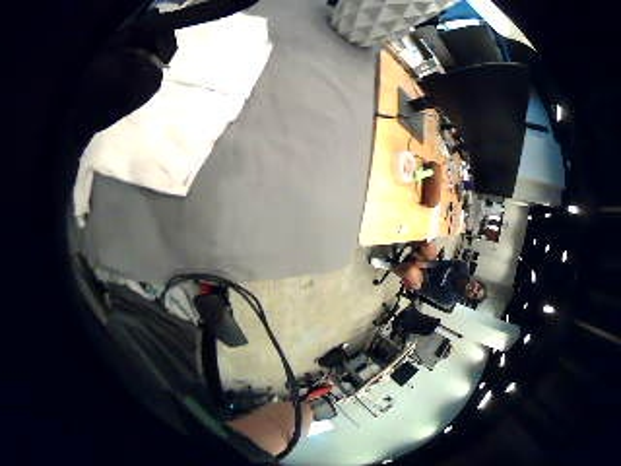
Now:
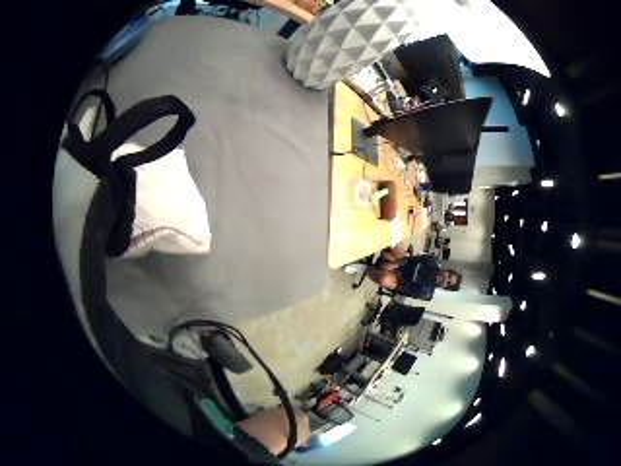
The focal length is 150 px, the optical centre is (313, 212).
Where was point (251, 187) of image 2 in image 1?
[284, 113]
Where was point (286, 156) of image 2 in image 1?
[327, 94]
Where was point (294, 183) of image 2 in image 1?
[334, 123]
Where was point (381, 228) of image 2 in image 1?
[420, 213]
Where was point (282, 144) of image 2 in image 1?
[324, 82]
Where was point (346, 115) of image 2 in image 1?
[392, 83]
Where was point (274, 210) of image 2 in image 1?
[308, 145]
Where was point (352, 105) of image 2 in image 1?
[398, 76]
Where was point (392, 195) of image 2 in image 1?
[437, 177]
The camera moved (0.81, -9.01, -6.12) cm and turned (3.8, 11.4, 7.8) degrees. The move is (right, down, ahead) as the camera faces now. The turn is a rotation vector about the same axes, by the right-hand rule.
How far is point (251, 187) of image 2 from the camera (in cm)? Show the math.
Same point in image 1: (284, 113)
Lens distortion: too large to triangulate
Depth by eye ~ 27.1 cm
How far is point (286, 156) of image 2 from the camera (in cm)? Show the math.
Same point in image 1: (327, 94)
Lens distortion: too large to triangulate
Depth by eye ~ 32.1 cm
